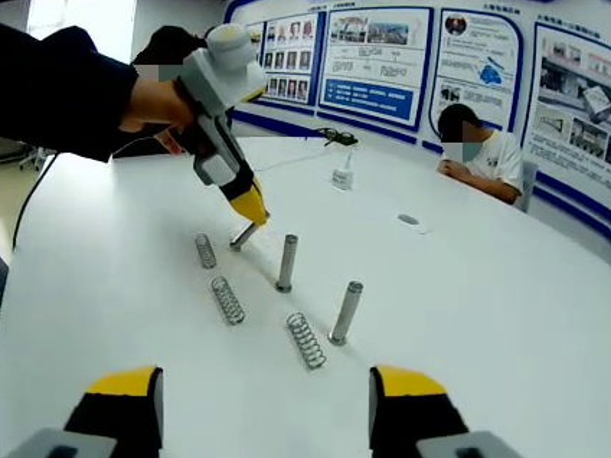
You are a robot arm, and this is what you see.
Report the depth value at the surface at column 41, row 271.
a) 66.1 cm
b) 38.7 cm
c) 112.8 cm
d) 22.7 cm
d
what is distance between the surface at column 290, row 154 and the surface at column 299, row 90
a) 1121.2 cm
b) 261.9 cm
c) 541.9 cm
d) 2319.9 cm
b
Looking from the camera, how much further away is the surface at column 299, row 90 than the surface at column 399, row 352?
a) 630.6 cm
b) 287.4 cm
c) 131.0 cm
b
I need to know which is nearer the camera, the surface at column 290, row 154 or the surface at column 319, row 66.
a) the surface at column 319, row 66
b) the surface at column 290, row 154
b
